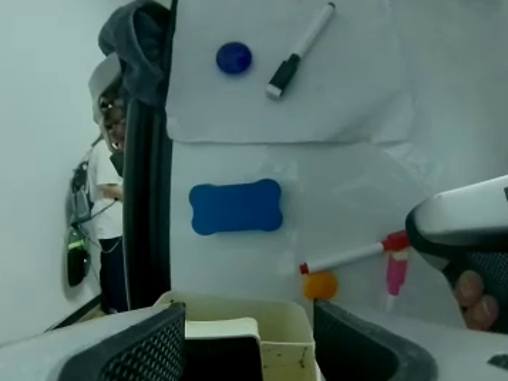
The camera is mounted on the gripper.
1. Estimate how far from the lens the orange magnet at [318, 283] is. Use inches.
6.6 inches
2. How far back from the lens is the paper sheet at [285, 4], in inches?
6.1 inches
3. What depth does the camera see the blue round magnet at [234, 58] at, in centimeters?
15.7 centimeters
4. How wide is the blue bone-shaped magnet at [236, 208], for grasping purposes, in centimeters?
3.5 centimeters
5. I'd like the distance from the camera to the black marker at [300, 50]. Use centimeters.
15.4 centimeters
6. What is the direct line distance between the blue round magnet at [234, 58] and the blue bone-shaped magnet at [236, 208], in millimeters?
121 millimeters
